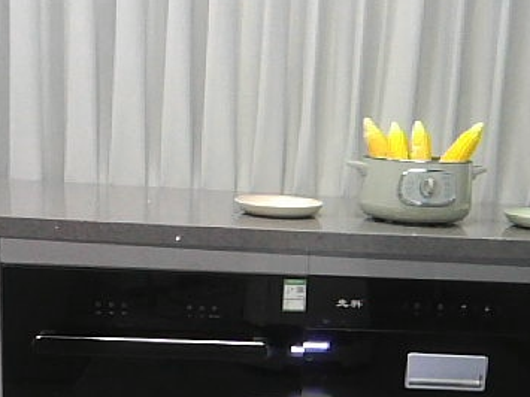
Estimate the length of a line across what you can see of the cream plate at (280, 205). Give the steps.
Actual size ≈ 18.3 cm
Opposite edges: (239, 205), (321, 205)
Size in the image = 321 - 239 = 82 px
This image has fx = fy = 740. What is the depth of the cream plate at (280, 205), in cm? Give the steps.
Distance = focal length × actual size / size in the image = 740 × 18.3 / 82 = 165.1 cm
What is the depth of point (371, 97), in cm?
199.5
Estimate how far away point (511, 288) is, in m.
1.462
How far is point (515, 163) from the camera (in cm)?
204.7
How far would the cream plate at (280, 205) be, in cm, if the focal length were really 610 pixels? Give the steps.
Distance = focal length × actual size / size in the image = 610 × 18.3 / 82 = 136.1 cm
